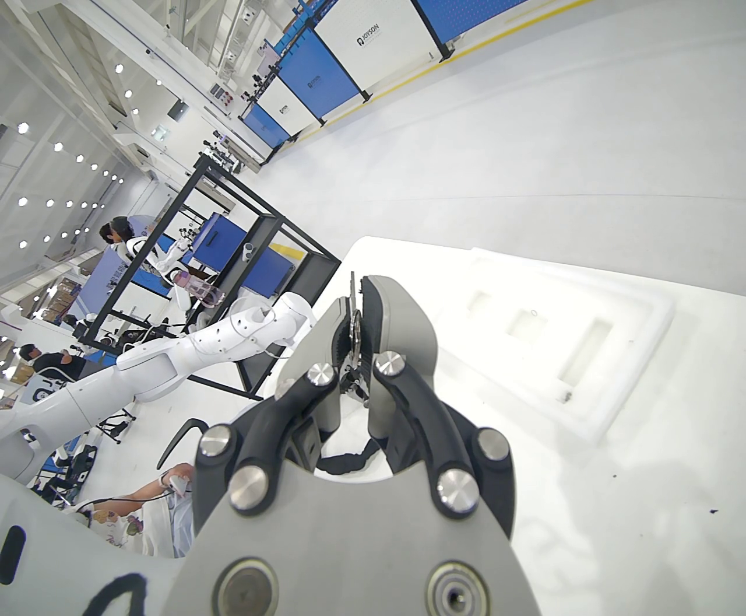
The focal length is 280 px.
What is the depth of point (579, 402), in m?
0.339
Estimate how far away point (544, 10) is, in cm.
199.2
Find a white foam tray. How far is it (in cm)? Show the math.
Position in the image: (566, 339)
Edge pixels: (464, 271), (639, 376)
Apparent size = sqrt((639 - 464)^2 + (376 - 271)^2) = 204 px
Actual size ≈ 30.3 cm
Distance = focal length * actual size / apparent size = 280 * 30.3 / 204 = 41.6 cm
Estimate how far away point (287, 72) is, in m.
3.725
